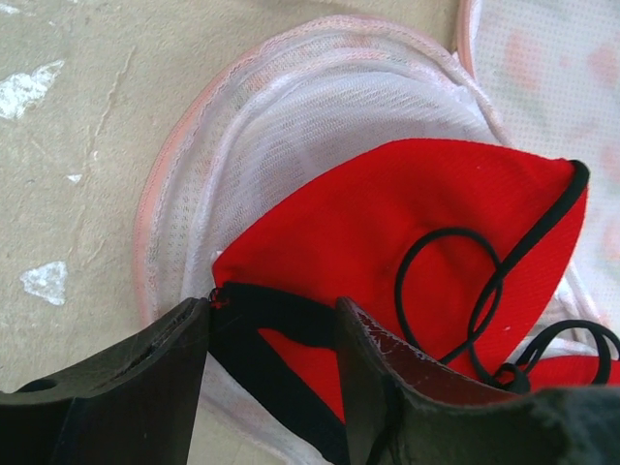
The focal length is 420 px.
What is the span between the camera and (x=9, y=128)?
0.144m

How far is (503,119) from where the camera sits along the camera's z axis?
207mm

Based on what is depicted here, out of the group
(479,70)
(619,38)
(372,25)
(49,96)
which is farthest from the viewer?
(619,38)

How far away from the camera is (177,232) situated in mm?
157

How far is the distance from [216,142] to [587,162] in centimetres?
19.7

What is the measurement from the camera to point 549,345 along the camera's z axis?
22.6 cm

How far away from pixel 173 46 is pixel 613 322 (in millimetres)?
282

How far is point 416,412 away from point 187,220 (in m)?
0.121

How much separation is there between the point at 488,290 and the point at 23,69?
0.195 metres

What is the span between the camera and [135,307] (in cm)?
16.7

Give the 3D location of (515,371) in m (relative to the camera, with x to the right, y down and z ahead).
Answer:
(0.093, 0.063, 0.191)

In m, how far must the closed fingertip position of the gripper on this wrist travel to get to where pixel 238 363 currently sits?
0.032

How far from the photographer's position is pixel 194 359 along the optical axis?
12.2cm

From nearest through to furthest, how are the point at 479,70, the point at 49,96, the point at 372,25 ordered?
the point at 49,96
the point at 372,25
the point at 479,70

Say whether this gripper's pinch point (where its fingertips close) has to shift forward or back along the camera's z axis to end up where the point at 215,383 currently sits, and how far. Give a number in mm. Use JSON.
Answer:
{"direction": "forward", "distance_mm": 27}

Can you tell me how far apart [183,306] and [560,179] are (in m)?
0.144

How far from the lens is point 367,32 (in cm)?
17.0

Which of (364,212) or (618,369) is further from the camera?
(618,369)

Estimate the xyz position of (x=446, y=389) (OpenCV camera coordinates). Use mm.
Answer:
(22, 26, 70)

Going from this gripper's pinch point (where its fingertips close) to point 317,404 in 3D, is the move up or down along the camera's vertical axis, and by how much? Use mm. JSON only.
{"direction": "down", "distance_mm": 46}

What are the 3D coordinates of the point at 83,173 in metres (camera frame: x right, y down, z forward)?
(-0.086, -0.022, 0.154)

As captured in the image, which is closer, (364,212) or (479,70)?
(364,212)

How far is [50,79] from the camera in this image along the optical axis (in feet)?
0.478

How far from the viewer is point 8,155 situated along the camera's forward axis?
0.476ft

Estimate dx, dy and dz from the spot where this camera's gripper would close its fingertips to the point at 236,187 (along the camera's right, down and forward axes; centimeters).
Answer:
(-1.5, -4.3, 1.5)

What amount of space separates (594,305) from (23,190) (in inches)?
11.58

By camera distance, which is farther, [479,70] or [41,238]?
[479,70]
